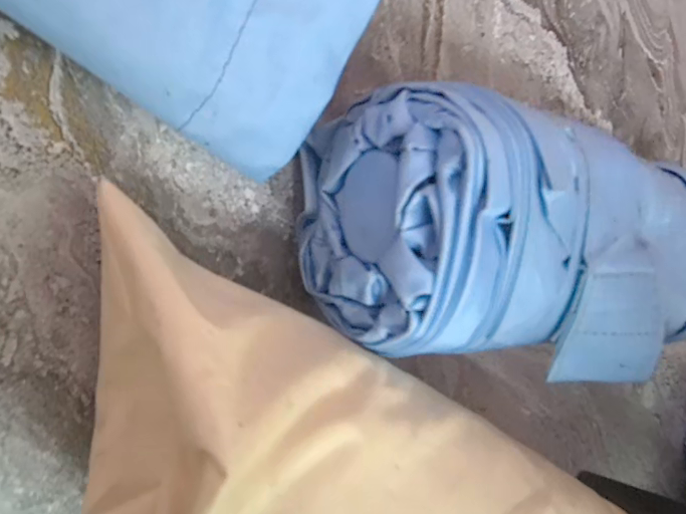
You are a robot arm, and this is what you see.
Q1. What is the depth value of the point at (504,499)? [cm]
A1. Roughly 15.4 centimeters from the viewpoint.

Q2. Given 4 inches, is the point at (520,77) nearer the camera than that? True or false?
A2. false

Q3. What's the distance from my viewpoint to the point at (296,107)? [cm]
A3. Looks like 14.1 centimeters.

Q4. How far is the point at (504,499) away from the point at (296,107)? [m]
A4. Around 0.085 meters.

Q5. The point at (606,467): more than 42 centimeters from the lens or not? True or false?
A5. false

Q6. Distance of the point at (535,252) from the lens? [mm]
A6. The depth is 156 millimeters.

